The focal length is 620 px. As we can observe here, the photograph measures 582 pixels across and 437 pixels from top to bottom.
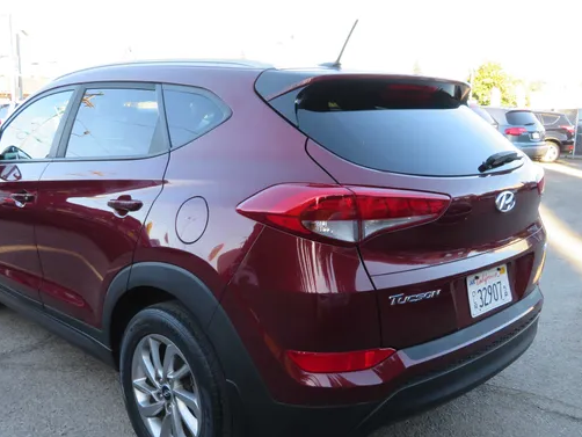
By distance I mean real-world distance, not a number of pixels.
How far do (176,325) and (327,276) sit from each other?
73cm

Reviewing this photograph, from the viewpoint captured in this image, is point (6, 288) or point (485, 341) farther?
point (6, 288)

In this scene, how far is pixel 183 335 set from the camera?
2.45m

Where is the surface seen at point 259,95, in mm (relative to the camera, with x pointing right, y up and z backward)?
(-128, 488, -2475)

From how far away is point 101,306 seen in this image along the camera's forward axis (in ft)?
9.69

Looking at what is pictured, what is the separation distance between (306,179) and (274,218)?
180mm

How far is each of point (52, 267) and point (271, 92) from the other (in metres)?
1.69

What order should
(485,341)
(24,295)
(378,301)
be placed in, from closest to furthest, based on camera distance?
(378,301) → (485,341) → (24,295)

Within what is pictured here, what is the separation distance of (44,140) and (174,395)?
181 centimetres

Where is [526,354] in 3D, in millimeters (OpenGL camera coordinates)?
(1520, -876, -4049)

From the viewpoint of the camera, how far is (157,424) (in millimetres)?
2762

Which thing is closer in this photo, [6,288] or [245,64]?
[245,64]

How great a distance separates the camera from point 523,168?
9.71 ft

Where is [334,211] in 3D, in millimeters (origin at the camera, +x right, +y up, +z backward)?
(146, 23, -2108)

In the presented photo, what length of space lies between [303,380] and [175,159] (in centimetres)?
107

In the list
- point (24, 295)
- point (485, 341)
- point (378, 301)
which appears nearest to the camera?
point (378, 301)

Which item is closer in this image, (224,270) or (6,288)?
(224,270)

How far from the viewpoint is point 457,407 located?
333cm

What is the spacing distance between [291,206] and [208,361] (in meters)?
0.72

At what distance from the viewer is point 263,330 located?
2.20 m

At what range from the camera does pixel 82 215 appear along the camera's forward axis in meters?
3.00

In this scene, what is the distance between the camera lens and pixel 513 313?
9.10 feet

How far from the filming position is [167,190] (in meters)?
2.56
